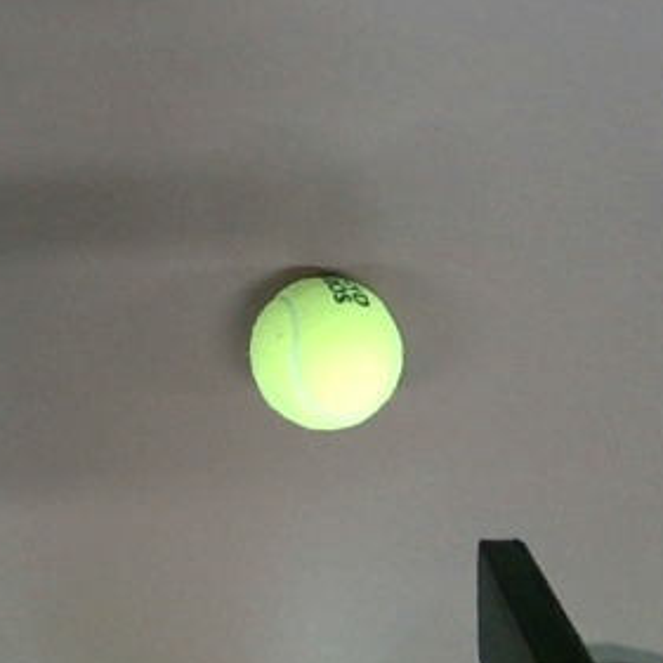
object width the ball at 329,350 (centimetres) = 6.8
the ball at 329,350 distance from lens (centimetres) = 38.2
